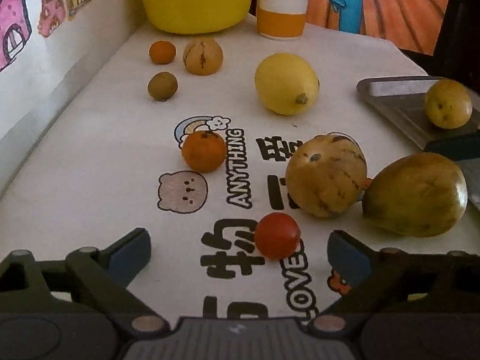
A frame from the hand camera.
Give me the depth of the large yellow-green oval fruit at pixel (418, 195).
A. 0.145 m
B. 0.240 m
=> A
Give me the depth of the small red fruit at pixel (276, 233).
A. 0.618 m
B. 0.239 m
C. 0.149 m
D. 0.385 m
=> C
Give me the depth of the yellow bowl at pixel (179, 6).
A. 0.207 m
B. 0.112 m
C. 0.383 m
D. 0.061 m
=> C
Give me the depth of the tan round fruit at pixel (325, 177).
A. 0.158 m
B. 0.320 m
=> A
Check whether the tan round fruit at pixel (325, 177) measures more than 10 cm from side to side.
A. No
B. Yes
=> A
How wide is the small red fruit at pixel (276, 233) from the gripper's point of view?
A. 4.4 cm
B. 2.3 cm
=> B
